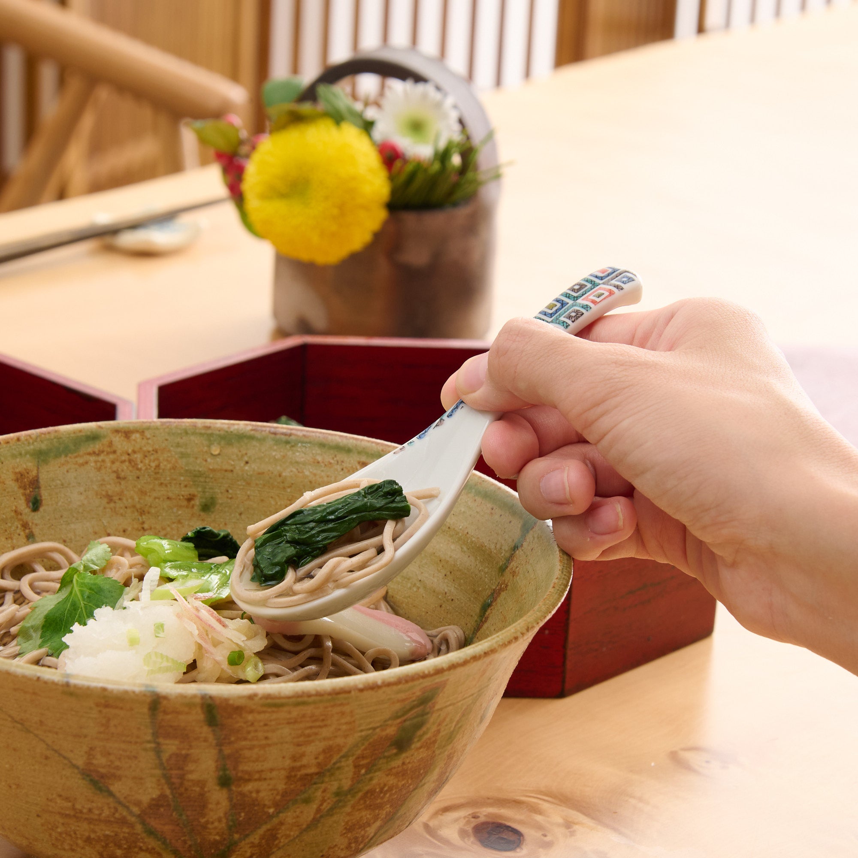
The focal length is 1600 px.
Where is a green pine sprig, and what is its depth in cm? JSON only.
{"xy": [441, 176], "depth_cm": 83.3}
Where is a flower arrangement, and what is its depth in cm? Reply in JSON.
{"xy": [342, 164], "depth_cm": 78.6}
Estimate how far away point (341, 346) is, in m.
0.742
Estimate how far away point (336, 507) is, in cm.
54.6
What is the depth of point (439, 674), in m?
0.461
